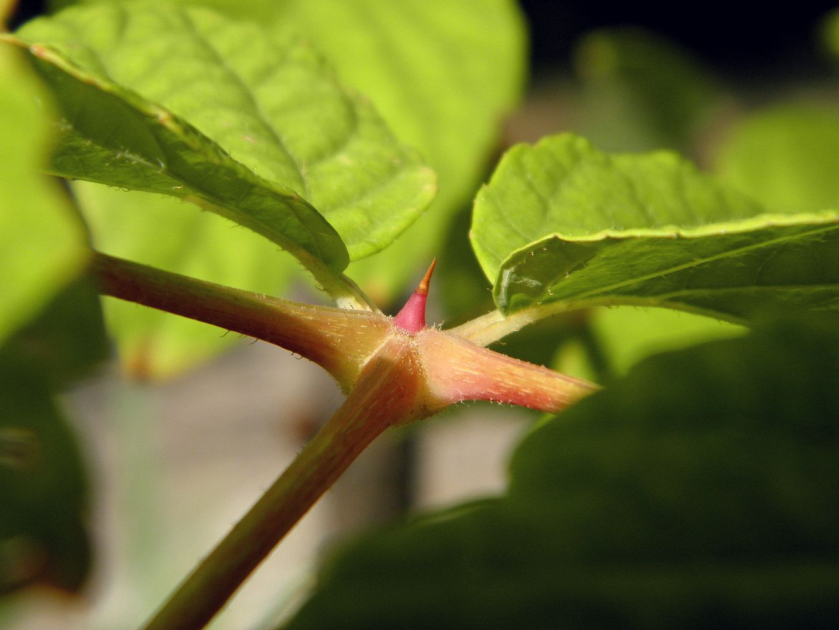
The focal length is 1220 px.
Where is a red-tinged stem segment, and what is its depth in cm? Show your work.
Pixel: (252, 316)
Edge pixels: (91, 268), (376, 349)
Apparent size = sqrt((376 - 91)^2 + (349 - 268)^2) = 296 px
True size ≈ 2.6 cm
Depth = focal length * true size / apparent size = 1220 * 2.6 / 296 = 10.7 cm
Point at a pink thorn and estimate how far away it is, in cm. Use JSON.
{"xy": [415, 307], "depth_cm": 11.1}
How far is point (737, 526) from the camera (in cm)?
8.7
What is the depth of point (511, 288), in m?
0.113
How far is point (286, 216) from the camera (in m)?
0.112
